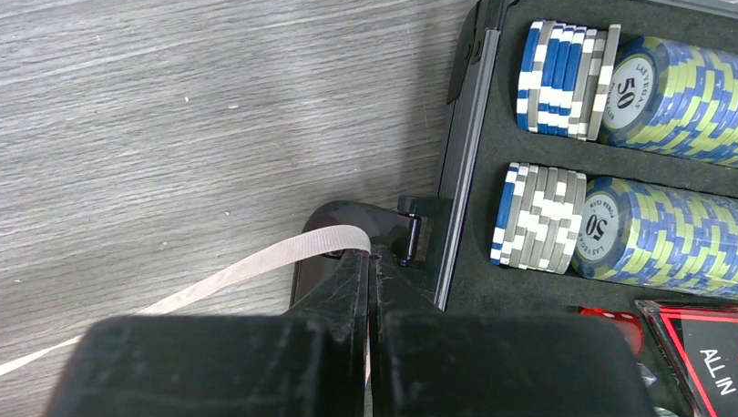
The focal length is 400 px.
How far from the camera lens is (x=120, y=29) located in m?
0.181

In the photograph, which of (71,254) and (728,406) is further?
(71,254)

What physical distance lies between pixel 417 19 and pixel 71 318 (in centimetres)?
22.5

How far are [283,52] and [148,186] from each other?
0.091 metres

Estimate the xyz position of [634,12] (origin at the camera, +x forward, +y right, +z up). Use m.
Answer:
(0.138, 0.096, 0.071)

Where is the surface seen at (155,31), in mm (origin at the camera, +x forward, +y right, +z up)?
(181, -98, 81)

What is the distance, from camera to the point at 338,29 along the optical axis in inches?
7.25

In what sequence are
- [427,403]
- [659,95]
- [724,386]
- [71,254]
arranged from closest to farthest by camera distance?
[427,403], [659,95], [724,386], [71,254]

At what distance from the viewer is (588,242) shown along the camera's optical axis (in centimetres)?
15.1

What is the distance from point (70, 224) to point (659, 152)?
25.9 centimetres

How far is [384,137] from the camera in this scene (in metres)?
0.192

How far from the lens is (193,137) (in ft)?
0.619

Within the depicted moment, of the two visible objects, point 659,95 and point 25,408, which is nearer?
point 659,95

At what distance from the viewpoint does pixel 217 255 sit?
0.197 meters

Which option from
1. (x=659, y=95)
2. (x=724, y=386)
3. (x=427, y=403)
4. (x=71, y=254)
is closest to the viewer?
(x=427, y=403)

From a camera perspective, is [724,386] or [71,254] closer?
[724,386]

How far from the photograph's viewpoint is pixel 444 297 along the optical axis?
14.9cm

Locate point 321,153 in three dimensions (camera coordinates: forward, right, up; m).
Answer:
(0.192, -0.023, 0.027)

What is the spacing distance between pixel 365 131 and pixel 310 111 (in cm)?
2.8

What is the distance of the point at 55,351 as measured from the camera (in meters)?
0.201

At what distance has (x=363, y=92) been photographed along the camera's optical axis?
0.189 meters

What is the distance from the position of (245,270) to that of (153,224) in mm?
50

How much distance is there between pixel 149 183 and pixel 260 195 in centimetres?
5.3
